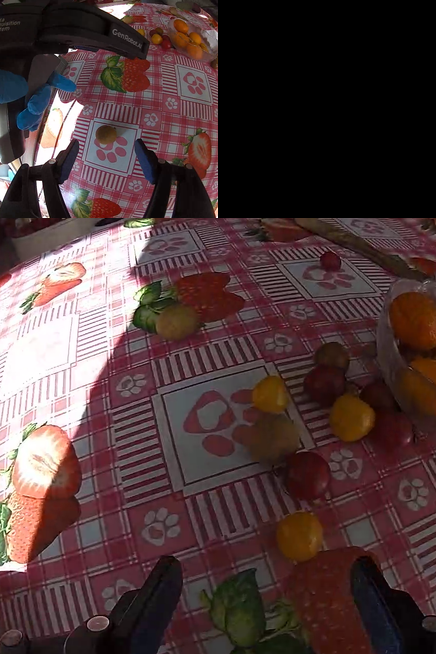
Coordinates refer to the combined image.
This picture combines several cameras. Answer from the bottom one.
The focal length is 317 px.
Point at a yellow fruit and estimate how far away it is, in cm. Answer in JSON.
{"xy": [299, 536], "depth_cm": 12.8}
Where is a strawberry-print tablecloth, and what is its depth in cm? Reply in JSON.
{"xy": [58, 360], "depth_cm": 18.2}
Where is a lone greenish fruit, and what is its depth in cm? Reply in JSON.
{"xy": [177, 321], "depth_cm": 17.3}
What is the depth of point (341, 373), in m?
0.161
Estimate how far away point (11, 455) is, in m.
0.152
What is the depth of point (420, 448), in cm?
16.4
